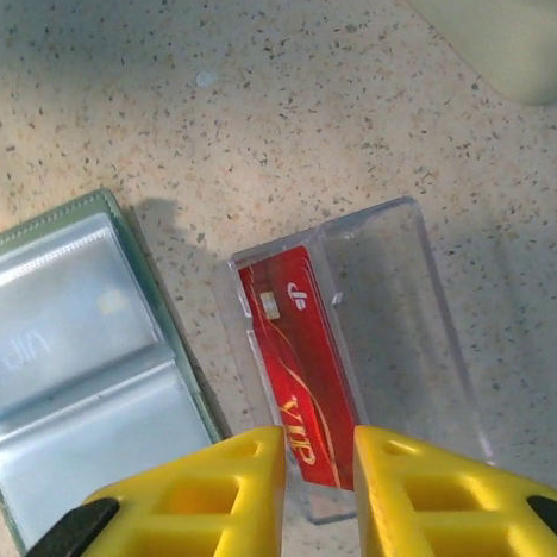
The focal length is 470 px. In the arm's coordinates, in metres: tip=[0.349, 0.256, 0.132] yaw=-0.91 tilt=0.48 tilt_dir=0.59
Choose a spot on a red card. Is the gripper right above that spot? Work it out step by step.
Red card: at (293, 355)
Spot straight below the gripper: (310, 373)
Offset right in the image ≈ -0.006 m
Offset up in the image ≈ 0.006 m
Image right, in the arm's axes = (cos(yaw), sin(yaw)) = (cos(-0.91), sin(-0.91)) = (0.614, -0.790)
Image up, in the arm's axes = (-sin(yaw), cos(yaw)) = (0.790, 0.614)
Move = offset right * image right + offset up * image up = -0.006 * (0.614, -0.790) + 0.006 * (0.790, 0.614) = (0.001, 0.008) m
New position = tip + move = (0.349, 0.256) + (0.001, 0.008) = (0.350, 0.264) m
Distance to move = sqrt(0.001^2 + 0.008^2) = 0.008 m
Lined up (within 0.02 m)? 0.008 < 0.02, so yes
